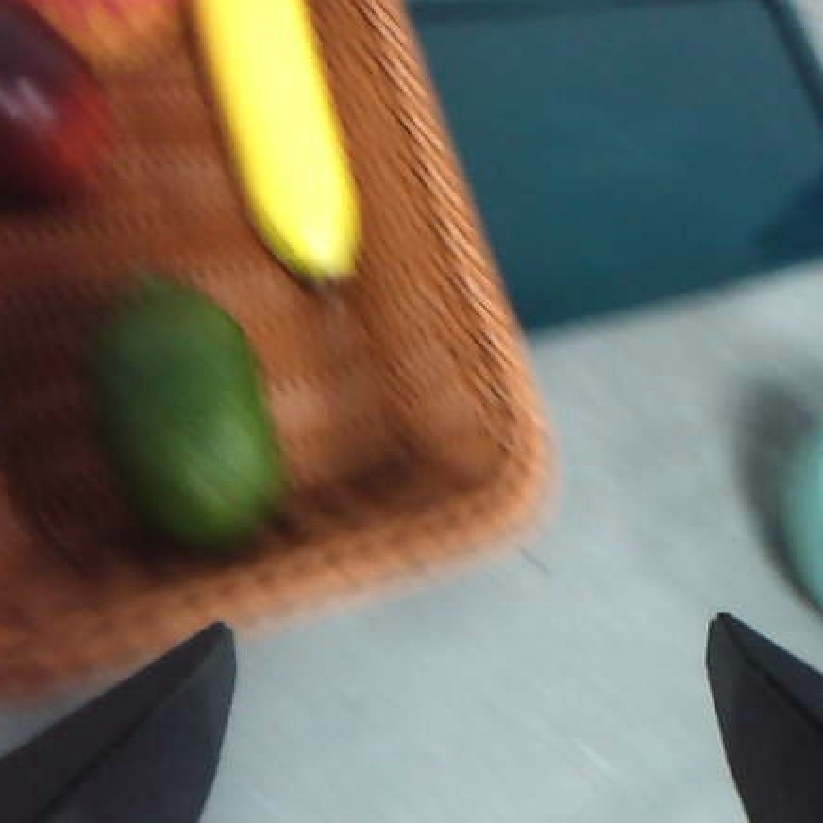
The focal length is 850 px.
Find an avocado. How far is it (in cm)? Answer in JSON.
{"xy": [187, 414], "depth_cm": 25.3}
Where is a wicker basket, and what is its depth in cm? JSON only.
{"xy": [444, 323], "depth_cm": 30.5}
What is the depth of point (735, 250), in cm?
40.8
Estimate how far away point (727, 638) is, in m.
0.114
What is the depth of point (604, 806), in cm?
31.8
